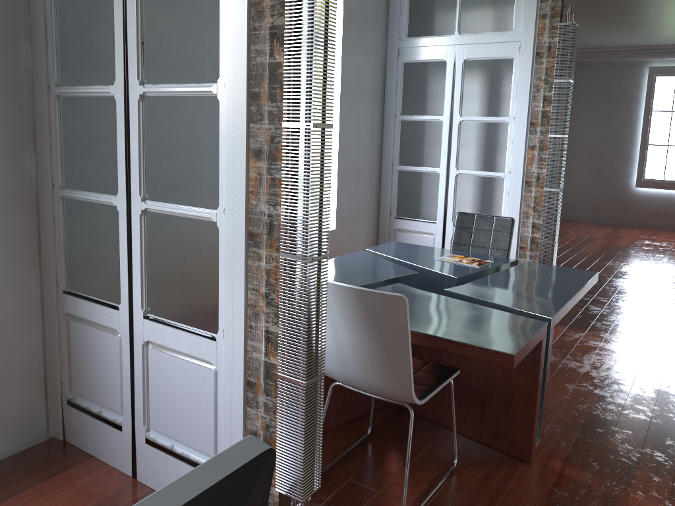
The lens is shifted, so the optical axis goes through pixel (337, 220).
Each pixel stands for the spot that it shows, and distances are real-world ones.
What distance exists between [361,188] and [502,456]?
2689 mm

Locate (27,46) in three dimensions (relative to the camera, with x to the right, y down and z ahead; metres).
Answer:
(-1.33, -0.75, 2.51)

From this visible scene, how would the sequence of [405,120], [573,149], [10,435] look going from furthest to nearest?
[573,149] → [405,120] → [10,435]

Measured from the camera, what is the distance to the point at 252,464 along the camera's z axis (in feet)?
1.53

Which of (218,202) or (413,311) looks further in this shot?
(413,311)

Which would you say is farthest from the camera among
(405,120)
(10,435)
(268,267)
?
(405,120)

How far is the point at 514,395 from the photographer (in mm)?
2680

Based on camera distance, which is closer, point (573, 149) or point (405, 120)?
point (405, 120)

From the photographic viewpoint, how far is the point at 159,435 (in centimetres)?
235

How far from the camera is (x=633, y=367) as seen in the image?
382 cm

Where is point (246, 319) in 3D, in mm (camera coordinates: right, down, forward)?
(-310, 336, 1981)

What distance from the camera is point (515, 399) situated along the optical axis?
8.78ft

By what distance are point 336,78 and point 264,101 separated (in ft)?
9.29

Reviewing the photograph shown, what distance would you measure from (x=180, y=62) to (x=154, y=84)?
0.16 meters

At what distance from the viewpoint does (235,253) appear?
6.43 feet

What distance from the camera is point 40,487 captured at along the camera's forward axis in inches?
93.3

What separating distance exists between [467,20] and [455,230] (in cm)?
194

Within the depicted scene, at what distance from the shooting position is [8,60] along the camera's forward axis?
2450 mm

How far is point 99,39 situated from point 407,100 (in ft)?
11.4

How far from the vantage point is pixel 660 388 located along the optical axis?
352 centimetres

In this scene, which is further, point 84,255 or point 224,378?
point 84,255

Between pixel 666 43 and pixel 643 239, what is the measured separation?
316cm

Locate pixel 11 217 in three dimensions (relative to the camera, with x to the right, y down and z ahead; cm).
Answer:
(-141, -1, 253)
